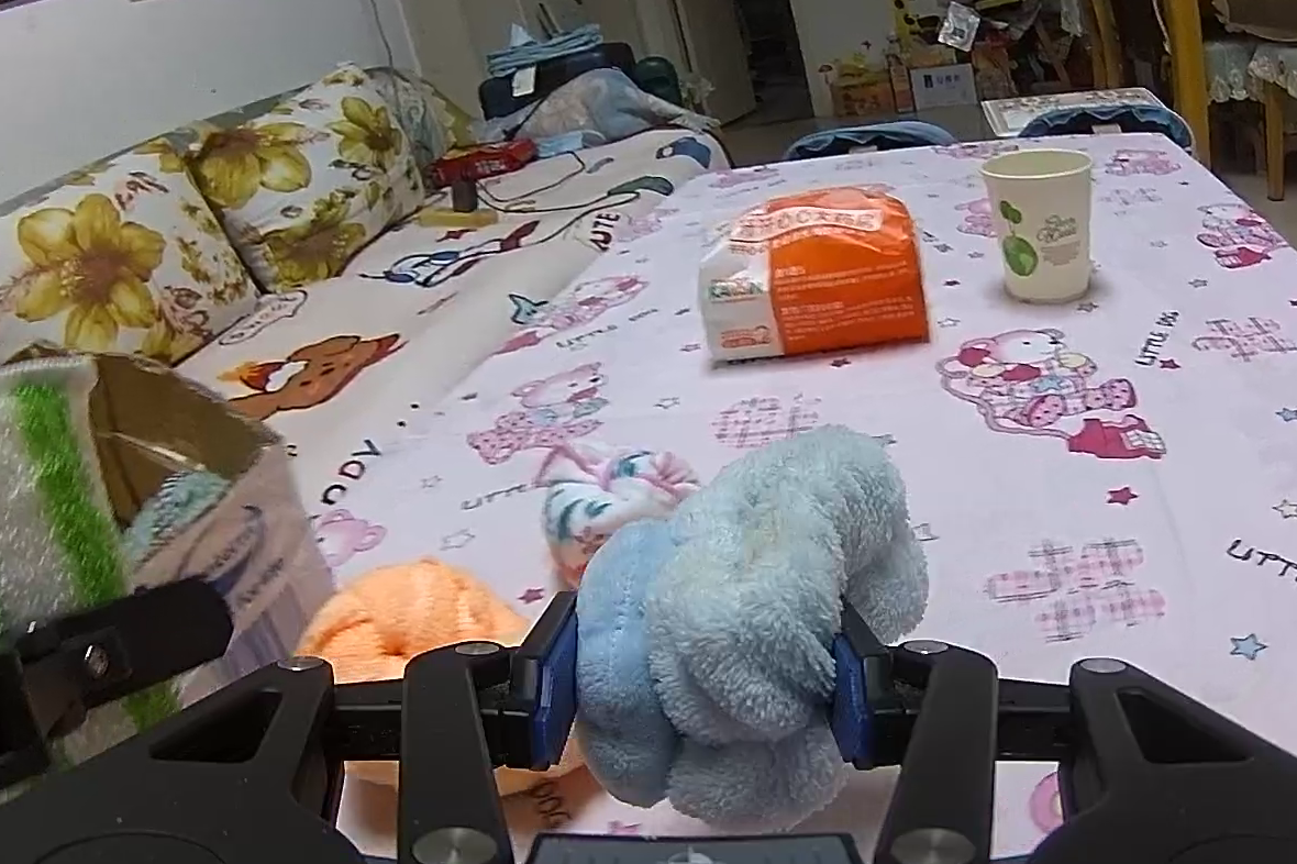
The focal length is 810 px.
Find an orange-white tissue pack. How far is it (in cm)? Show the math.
Position in the image: (813, 272)
Endpoints: (699, 285), (917, 258)
Size in the image = √((917 - 699)² + (285 - 258)²) = 220 px
Physical size ≈ 9.6 cm
Distance = focal length · physical size / size in the image = 810 · 9.6 / 220 = 35.3 cm
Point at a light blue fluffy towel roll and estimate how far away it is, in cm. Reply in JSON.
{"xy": [710, 613], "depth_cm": 10.5}
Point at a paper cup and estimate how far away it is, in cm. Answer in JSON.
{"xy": [1040, 192], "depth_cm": 34.4}
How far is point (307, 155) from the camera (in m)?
1.153
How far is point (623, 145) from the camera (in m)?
1.471
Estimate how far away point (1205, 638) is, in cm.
17.5
